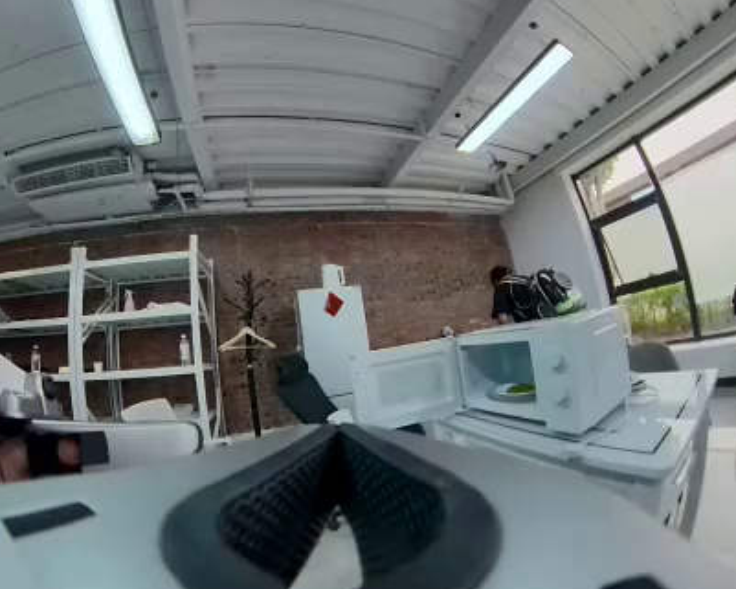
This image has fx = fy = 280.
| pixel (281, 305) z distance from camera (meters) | 2.57 |
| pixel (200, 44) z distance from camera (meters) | 1.13 |
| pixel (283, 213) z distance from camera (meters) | 2.76 |
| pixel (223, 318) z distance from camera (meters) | 2.34 |
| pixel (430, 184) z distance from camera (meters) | 3.34 |
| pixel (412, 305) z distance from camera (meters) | 3.05 |
